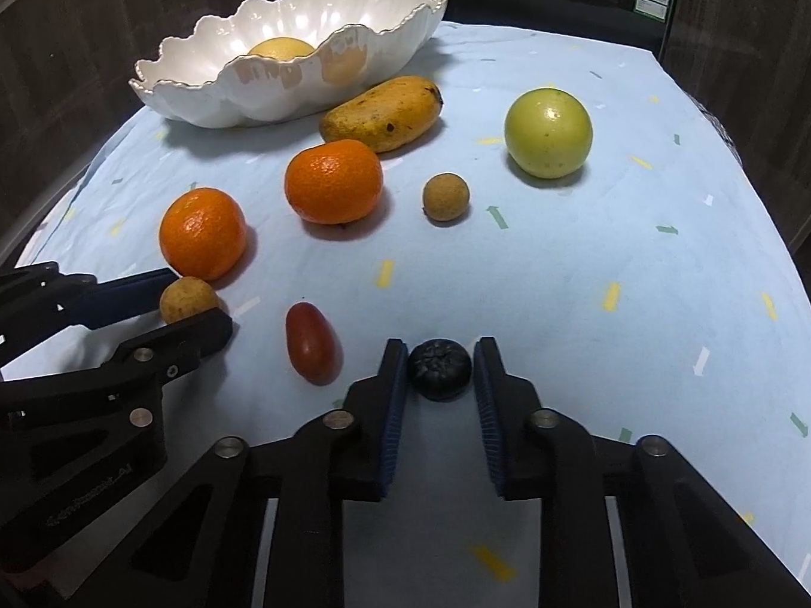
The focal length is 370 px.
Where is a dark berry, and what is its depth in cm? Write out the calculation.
Location: (439, 369)
Edges: (440, 338), (440, 401)
Apparent span = 401 - 338 = 63 px
True span ≈ 2.1 cm
Distance = focal length · true span / apparent span = 370 · 2.1 / 63 = 12.3 cm
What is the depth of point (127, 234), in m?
0.172
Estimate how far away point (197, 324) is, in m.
0.115
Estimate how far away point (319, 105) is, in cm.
23.3
